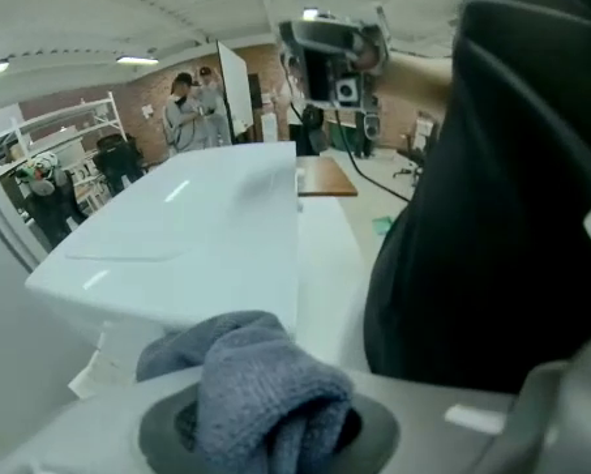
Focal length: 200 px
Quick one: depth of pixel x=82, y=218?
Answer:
42 in
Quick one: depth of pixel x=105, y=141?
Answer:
53 in
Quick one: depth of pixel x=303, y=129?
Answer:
78 in
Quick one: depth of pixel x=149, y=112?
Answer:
134 in
